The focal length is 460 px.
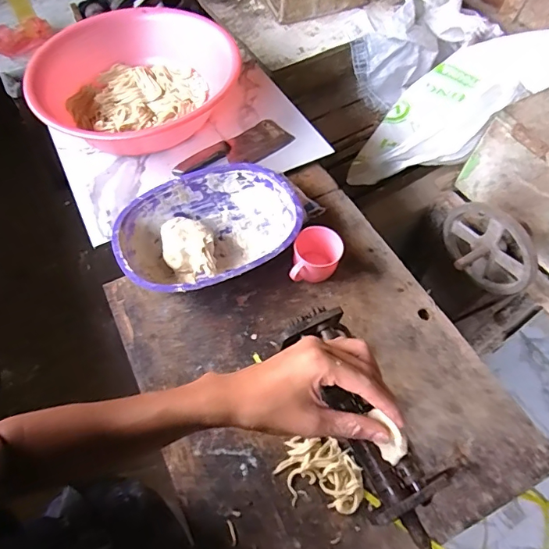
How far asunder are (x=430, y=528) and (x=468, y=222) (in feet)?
2.199

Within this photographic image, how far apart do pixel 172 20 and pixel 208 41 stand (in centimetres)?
10.5

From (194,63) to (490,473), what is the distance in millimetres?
936

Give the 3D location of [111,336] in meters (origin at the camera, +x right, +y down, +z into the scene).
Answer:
(-0.548, 0.205, 1.506)

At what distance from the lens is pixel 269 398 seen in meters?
0.378

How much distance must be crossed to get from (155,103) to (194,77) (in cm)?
11.4

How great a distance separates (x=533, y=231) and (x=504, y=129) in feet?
0.715

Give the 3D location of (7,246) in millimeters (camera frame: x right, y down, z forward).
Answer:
(-1088, -113, 1769)

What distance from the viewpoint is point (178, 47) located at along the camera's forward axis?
1003 mm

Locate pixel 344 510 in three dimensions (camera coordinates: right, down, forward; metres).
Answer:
(0.084, 0.291, 0.603)

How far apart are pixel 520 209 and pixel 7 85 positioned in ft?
5.001

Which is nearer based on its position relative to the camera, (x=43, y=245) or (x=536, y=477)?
(x=536, y=477)

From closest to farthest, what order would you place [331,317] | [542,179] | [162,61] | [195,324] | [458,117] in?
[331,317]
[195,324]
[542,179]
[162,61]
[458,117]

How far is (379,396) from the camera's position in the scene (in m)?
0.369

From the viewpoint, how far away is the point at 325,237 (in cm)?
72.8

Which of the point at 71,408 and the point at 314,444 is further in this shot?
the point at 314,444

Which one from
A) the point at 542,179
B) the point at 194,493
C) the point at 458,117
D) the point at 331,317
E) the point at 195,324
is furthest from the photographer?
the point at 458,117

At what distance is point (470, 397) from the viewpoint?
68.8 cm

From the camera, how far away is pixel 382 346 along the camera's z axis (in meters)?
0.723

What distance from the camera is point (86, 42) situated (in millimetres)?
943

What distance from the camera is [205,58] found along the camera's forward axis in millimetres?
983

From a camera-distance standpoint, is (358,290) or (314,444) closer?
(314,444)

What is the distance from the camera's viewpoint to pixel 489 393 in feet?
2.278
